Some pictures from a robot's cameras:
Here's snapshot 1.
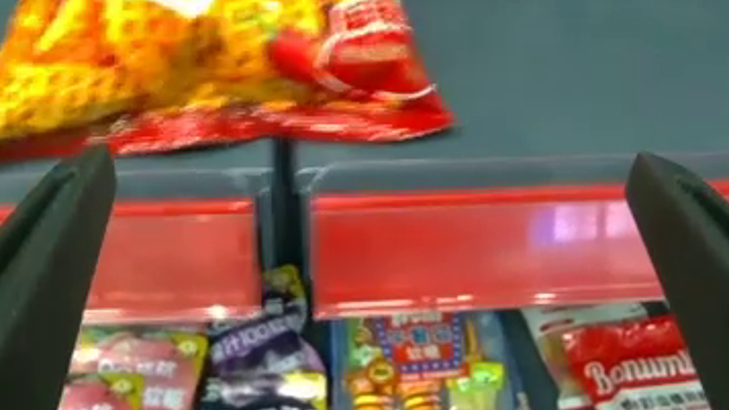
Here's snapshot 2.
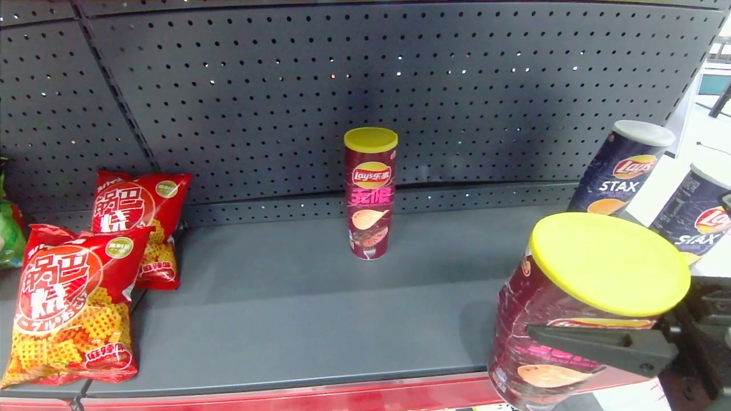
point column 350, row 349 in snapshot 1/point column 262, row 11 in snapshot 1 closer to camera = Point column 262, row 11 in snapshot 1
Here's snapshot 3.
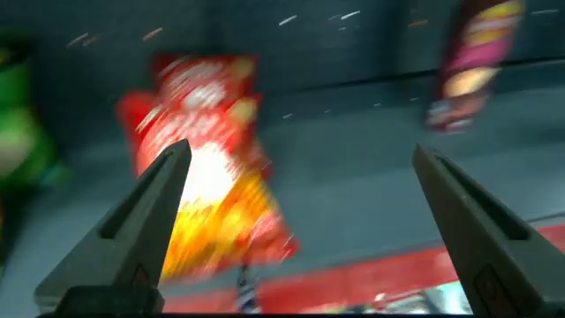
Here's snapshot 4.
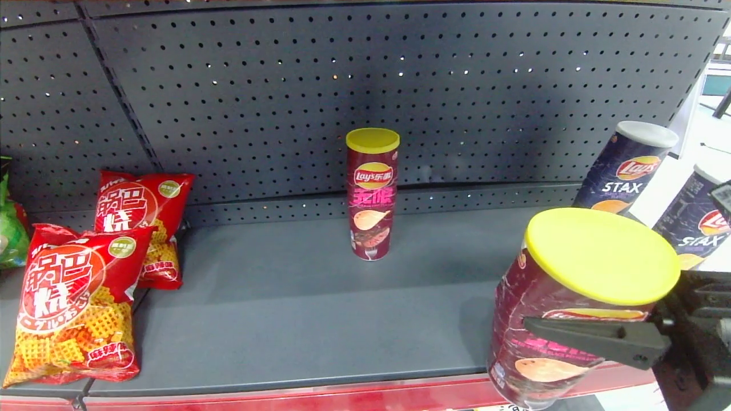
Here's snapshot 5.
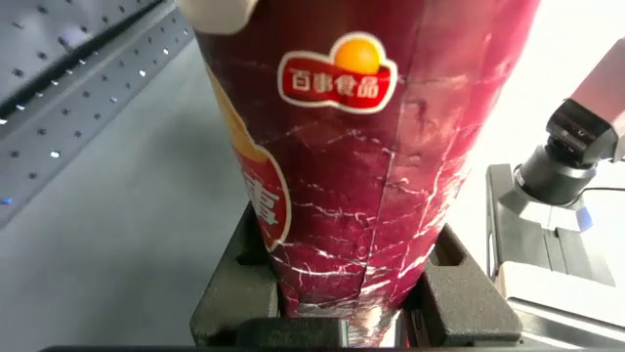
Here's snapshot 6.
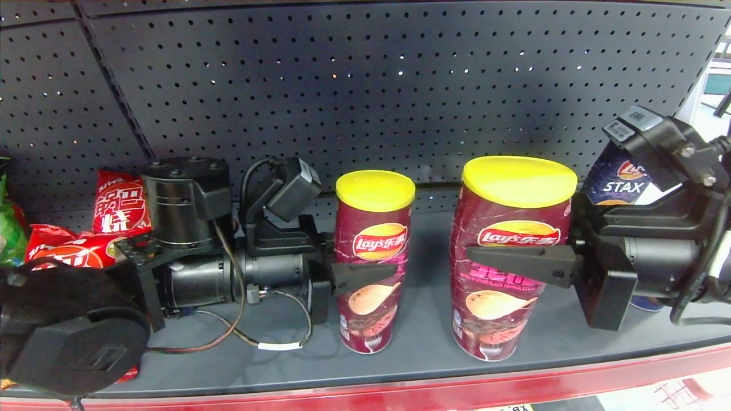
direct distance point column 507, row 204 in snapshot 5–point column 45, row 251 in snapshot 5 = 562 millimetres
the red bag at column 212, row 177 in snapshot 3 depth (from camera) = 248 millimetres
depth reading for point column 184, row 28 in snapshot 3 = 379 millimetres
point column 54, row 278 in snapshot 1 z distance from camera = 95 millimetres
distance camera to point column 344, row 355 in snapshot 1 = 543 millimetres
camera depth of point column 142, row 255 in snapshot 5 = 234 millimetres
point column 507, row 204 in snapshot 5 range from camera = 500 millimetres
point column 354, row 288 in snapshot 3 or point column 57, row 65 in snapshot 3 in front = Point column 354, row 288 in snapshot 3
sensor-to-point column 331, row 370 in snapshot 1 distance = 551 millimetres
